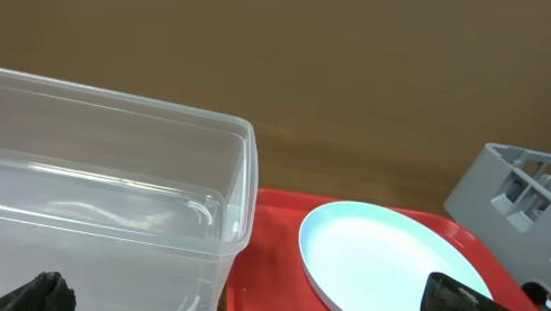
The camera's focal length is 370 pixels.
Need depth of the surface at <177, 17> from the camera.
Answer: 52.3 centimeters.
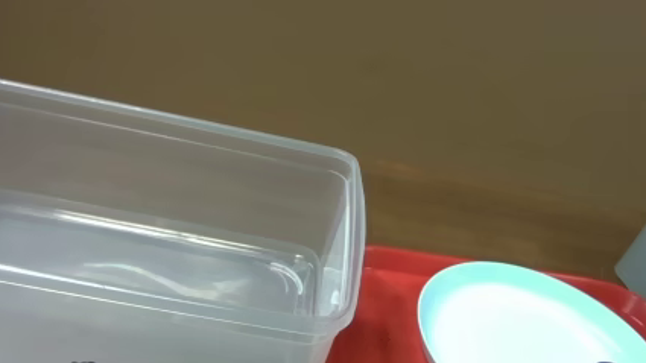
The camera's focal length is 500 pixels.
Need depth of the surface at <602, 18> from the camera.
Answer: 53.6 centimeters.
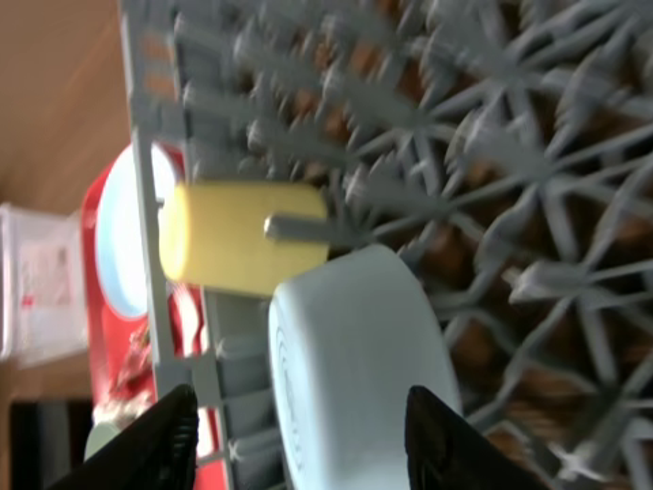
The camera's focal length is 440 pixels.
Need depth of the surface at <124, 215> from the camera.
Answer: 50.1 centimeters.
